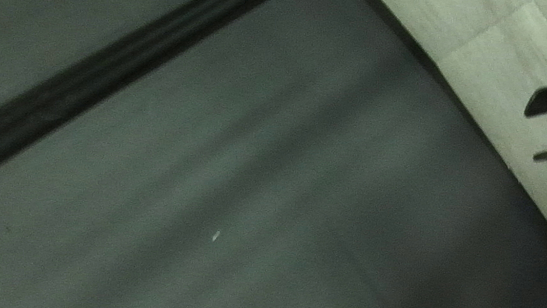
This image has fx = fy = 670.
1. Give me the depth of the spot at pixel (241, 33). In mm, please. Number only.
729
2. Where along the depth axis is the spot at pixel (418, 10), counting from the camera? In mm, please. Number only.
686
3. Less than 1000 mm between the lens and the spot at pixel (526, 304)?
yes
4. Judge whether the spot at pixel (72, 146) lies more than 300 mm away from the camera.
yes
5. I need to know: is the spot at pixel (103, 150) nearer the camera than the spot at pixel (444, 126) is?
yes
